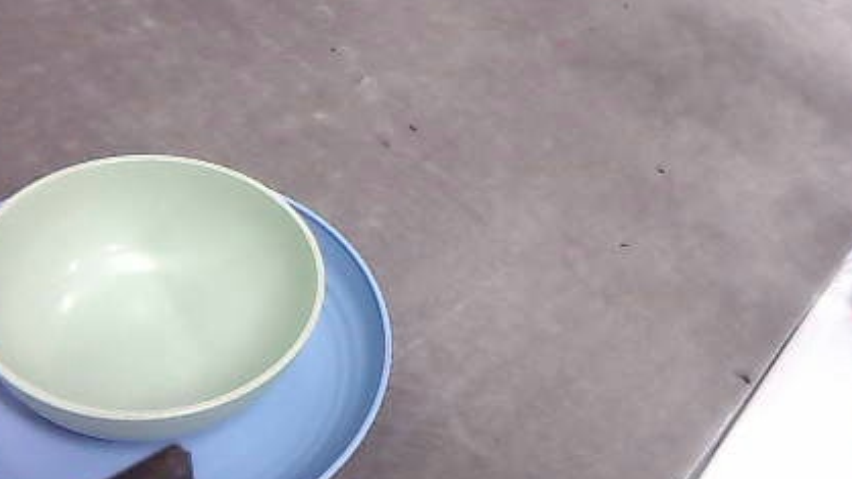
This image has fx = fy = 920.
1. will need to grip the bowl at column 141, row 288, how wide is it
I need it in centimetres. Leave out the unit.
13.7
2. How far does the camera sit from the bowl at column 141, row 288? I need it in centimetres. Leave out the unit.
44.6
